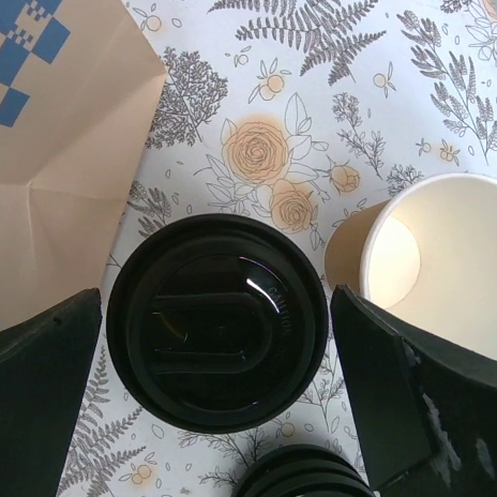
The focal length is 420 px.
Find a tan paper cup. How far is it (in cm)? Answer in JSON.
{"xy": [453, 255], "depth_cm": 22.4}
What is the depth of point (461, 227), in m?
0.206
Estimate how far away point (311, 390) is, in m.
0.267
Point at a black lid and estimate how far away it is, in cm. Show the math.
Location: (217, 320)
Opposite edges: (216, 214), (216, 432)
Apparent size = 432 − 214 = 218 px
True size ≈ 8.3 cm
Depth = focal length × true size ÷ apparent size = 420 × 8.3 ÷ 218 = 16.0 cm
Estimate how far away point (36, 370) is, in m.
0.099
